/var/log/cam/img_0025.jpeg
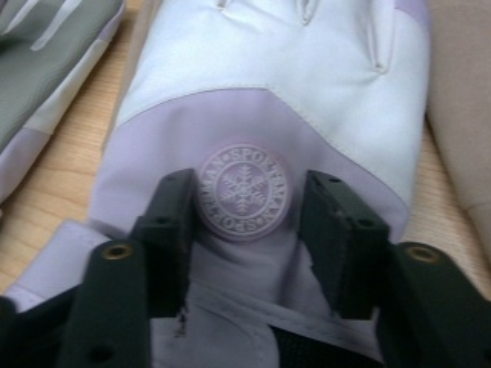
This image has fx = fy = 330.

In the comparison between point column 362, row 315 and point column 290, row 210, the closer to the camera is point column 362, row 315.
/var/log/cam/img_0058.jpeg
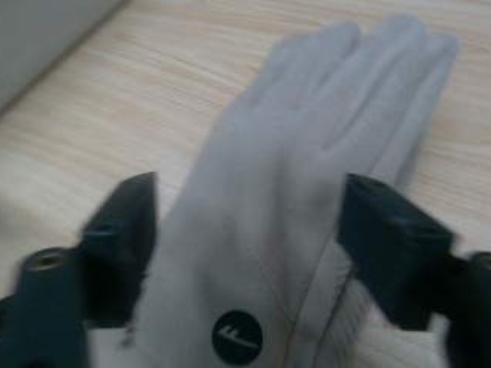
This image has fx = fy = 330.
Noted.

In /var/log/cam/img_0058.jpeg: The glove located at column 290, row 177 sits 142mm from the camera.
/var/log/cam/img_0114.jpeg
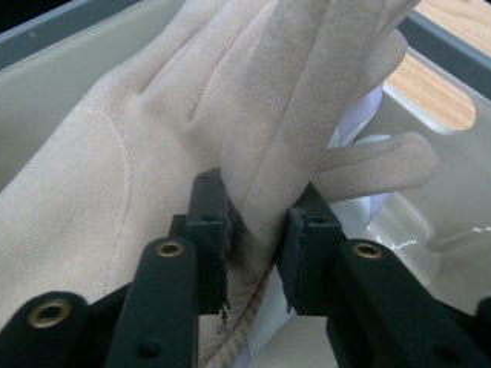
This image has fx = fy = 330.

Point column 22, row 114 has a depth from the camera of 148mm.
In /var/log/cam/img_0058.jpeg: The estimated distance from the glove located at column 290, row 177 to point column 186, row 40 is 151mm.
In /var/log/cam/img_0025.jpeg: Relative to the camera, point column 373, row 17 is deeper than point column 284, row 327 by 32mm.
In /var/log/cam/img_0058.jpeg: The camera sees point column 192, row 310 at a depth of 117mm.
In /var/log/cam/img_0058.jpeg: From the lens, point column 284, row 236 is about 130mm away.
